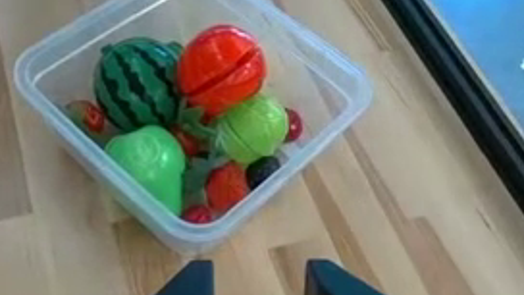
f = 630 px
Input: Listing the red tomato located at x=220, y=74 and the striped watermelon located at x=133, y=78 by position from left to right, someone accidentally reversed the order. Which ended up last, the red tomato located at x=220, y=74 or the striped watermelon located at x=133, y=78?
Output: The striped watermelon.
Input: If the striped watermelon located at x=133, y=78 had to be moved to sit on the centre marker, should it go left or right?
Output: Right.
